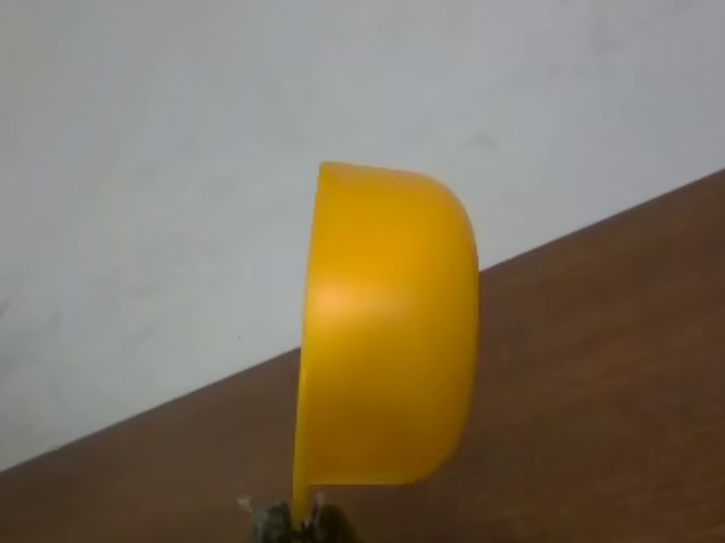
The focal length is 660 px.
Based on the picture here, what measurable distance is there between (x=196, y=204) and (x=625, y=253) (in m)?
0.307

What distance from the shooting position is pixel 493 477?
14.56 inches

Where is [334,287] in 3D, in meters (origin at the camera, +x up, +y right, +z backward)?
(-0.002, -0.004, -0.092)

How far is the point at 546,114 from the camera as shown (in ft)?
1.432

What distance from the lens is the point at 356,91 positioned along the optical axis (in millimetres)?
436

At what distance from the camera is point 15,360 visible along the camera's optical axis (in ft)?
2.051

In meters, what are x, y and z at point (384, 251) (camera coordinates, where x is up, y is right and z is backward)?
(0.003, 0.003, -0.096)

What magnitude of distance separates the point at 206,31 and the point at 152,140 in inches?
3.67

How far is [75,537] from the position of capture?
0.559 m

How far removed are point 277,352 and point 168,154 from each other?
0.670ft

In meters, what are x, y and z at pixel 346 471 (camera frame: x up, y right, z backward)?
(-0.030, -0.003, -0.097)

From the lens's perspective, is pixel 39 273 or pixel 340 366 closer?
pixel 340 366

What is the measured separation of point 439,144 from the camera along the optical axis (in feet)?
1.492

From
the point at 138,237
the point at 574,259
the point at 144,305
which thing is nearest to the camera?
the point at 574,259

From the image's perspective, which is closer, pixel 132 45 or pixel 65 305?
pixel 132 45

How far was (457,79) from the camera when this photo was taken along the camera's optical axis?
42.7 centimetres

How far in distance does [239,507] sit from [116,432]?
25.4 cm

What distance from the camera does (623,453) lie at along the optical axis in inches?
13.32

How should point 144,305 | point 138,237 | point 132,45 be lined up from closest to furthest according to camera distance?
point 132,45 → point 138,237 → point 144,305

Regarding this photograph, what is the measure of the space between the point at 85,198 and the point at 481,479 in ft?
1.181

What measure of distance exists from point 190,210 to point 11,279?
0.196 meters

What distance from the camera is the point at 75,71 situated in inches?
17.40

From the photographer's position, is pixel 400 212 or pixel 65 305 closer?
pixel 400 212
